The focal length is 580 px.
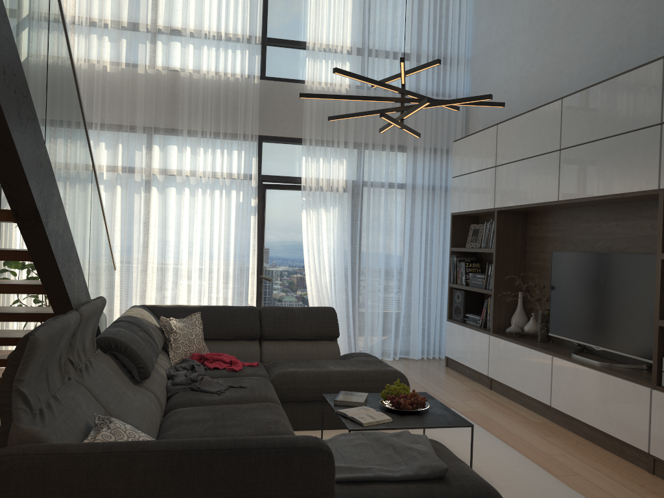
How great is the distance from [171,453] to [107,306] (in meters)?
2.74

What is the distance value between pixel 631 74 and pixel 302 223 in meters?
3.57

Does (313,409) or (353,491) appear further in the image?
(313,409)

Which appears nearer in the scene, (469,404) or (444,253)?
(469,404)

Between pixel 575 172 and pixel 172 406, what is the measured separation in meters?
3.18

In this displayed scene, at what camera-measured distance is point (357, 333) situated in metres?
6.43

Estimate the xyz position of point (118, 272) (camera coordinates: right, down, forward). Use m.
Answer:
(-2.24, 0.25, 6.03)

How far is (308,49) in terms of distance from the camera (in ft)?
20.7

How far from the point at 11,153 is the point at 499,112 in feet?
16.6

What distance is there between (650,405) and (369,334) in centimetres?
348

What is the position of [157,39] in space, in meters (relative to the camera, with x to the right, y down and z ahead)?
(-1.85, -2.22, 6.10)

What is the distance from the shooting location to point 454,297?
6244 mm

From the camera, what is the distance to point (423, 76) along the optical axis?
21.6ft

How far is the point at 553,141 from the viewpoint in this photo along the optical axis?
4475 millimetres

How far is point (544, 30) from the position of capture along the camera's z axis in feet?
17.3

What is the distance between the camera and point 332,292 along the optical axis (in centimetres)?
630

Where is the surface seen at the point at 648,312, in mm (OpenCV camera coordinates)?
(2046, 409, 3721)

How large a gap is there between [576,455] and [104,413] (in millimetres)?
2903

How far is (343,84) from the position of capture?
6357mm

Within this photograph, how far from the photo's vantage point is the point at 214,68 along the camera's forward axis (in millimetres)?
6090

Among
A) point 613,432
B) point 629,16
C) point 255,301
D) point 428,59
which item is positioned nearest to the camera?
point 613,432

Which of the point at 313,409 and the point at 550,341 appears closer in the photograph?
the point at 313,409

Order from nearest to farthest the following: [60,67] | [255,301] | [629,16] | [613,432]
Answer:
[60,67], [613,432], [629,16], [255,301]
